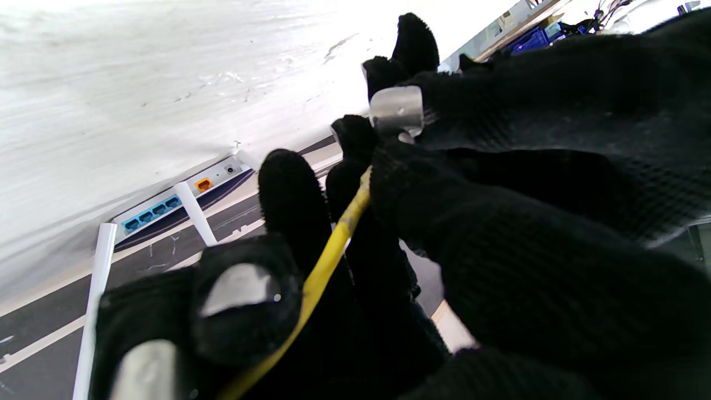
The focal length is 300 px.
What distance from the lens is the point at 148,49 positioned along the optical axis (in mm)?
135

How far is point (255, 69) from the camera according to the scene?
0.21m

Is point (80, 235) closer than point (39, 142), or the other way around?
point (39, 142)

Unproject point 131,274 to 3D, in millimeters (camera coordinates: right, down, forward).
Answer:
(-343, 114, 471)

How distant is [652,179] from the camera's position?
8.3 cm

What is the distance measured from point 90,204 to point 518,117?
0.32 m

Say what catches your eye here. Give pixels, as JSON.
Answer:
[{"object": "yellow cable", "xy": [328, 253]}]

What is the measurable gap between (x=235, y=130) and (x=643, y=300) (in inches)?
12.44

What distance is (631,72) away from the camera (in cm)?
6.6

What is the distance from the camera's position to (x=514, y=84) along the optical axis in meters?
0.07

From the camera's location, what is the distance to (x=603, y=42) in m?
0.07

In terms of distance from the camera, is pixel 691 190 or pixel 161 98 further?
pixel 161 98

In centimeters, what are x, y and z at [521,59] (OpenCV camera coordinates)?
(4.3, -3.6, 7.6)

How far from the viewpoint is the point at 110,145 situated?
0.620 feet

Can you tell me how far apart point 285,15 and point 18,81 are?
0.12 m

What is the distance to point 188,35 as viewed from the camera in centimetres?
14.2

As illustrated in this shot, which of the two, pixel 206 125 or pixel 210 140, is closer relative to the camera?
pixel 206 125

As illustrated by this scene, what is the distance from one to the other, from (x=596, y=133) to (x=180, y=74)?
0.613 ft
